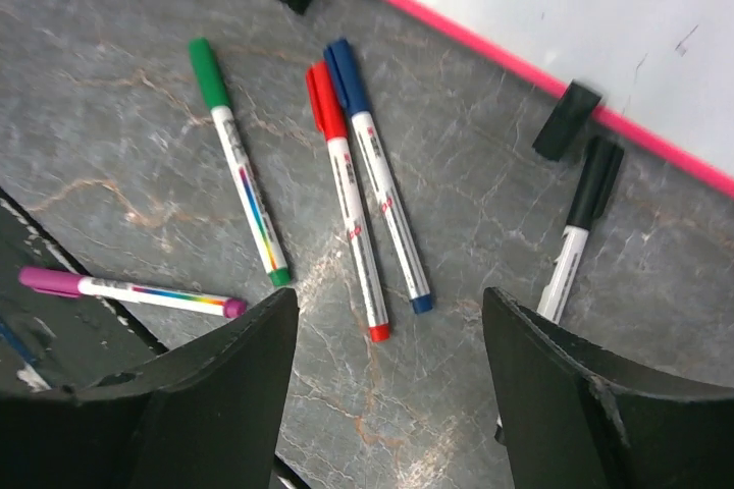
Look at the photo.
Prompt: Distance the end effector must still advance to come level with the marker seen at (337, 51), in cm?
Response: Approx. 12.9 cm.

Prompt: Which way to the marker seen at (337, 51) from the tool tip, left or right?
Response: Left.

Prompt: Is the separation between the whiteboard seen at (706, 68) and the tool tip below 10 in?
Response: Yes.

